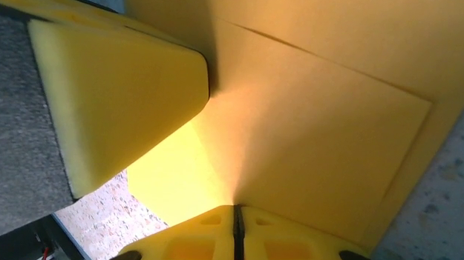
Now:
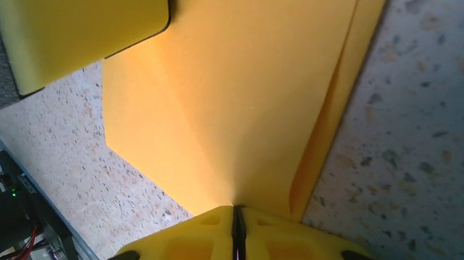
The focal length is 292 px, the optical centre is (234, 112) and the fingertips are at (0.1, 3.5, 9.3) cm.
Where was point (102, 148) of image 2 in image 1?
[124, 191]
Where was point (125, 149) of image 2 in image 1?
[149, 199]
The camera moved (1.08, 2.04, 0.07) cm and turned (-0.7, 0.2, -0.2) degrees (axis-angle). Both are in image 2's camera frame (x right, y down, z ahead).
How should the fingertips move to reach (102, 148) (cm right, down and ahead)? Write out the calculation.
In image 1: (124, 191)
Lens distortion: small
Without the rotation = (124, 191) rotated by (0.7, -0.2, 0.2) degrees = (123, 187)
Disparity in y = 187 - 148 = 39 px
Pixels from centre = 187 - 112 = 75 px
Depth = (focal length * move down - pixels from centre * move ahead) / disparity = (292 * 2.04 - 75 * 0.07) / 39 = (595.68 - 5.25) / 39 = 590.43 / 39 = 15.1 cm
Right of the camera = (x - centre x) * depth / focal length = (102 - 234) * 15.1 / 292 = -6.8 cm
Down from the camera = (y - centre y) * depth / focal length = (148 - 112) * 15.1 / 292 = 1.9 cm
From the fingertips = (right, down, depth) - fingertips = (-6.8, 1.9, 15.1) - (0.1, 3.5, 9.3) = (-6.9, -1.6, 5.8) cm
Between the fingers? no
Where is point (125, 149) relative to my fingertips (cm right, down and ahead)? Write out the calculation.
In image 1: (149, 199)
Lens distortion: small
Without the rotation = (149, 199) rotated by (0.7, -0.2, 0.2) degrees = (148, 195)
Disparity in y = 195 - 149 = 46 px
Pixels from centre = 195 - 112 = 83 px
Depth = (focal length * move down - pixels from centre * move ahead) / disparity = (292 * 2.04 - 83 * 0.07) / 46 = (595.68 - 5.81) / 46 = 589.87 / 46 = 12.8 cm
Right of the camera = (x - centre x) * depth / focal length = (125 - 234) * 12.8 / 292 = -4.8 cm
Down from the camera = (y - centre y) * depth / focal length = (149 - 112) * 12.8 / 292 = 1.6 cm
From the fingertips = (right, down, depth) - fingertips = (-4.8, 1.6, 12.8) - (0.1, 3.5, 9.3) = (-4.9, -1.9, 3.5) cm
Between the fingers? no
